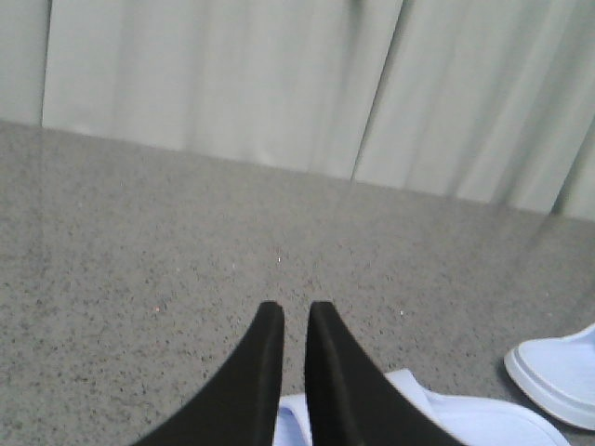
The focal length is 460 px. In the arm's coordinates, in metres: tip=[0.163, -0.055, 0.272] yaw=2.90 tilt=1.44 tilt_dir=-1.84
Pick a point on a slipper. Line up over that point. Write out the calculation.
Slipper: pixel (552, 369)
Where the gripper would land: below the picture
Error right in the picture: about 0.260 m
Error up in the picture: about 0.183 m
Picture right, in the arm's axes = (cos(yaw), sin(yaw)) = (cos(2.90), sin(2.90)) = (-0.971, 0.239)
Picture up, in the arm's axes = (-sin(yaw), cos(yaw)) = (-0.239, -0.971)
Move = error right * picture right + error up * picture up = 0.260 * (-0.971, 0.239) + 0.183 * (-0.239, -0.971) = (-0.296, -0.116) m
New position = tip + move = (0.163, -0.055) + (-0.296, -0.116) = (-0.133, -0.171) m
Distance to move = sqrt((-0.296)^2 + (-0.116)^2) = 0.318 m
Lined up before the move (within 0.02 m)? 0.318 >= 0.02, so no
